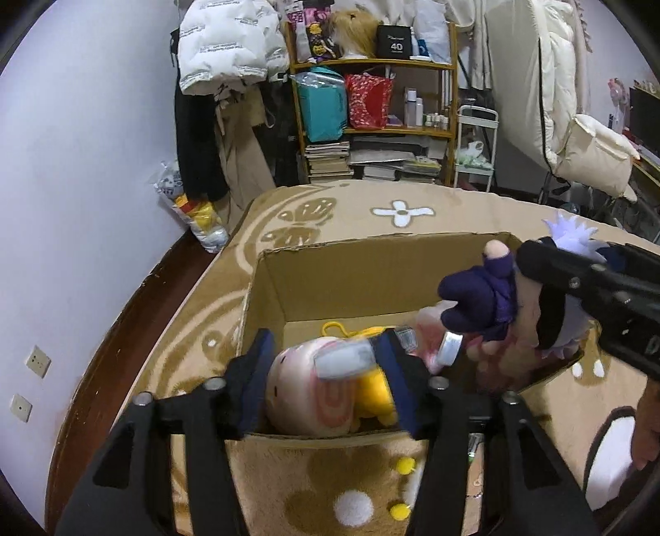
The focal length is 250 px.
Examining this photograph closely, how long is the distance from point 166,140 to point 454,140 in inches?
50.71

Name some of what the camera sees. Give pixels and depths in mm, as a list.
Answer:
- open cardboard box (330, 285): 238 mm
- round pink-and-yellow plush toy (305, 392): 148 mm
- tan rug (371, 215): 435 mm
- wooden shelf (371, 131): 967 mm
- toy bag (198, 210): 983 mm

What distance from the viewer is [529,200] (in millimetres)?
1215

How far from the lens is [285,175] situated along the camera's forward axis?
1158mm

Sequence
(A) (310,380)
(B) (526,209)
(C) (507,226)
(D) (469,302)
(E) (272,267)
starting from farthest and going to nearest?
1. (B) (526,209)
2. (C) (507,226)
3. (E) (272,267)
4. (A) (310,380)
5. (D) (469,302)

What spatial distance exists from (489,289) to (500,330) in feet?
0.09

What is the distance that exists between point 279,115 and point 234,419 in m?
1.25

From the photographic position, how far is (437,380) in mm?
76

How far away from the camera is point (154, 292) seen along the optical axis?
0.96 metres

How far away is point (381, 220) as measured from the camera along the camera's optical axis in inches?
16.50

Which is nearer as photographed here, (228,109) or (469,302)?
(469,302)

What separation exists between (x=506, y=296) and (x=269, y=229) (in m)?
0.41

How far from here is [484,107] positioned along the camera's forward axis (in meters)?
0.75

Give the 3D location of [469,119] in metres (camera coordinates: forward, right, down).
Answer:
(0.814, 0.606, -0.636)

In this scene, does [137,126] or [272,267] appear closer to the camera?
[272,267]

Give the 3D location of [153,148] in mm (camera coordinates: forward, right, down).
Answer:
(821, -750, -523)

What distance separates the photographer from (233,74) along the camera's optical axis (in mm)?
563

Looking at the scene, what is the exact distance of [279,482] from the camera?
159 mm
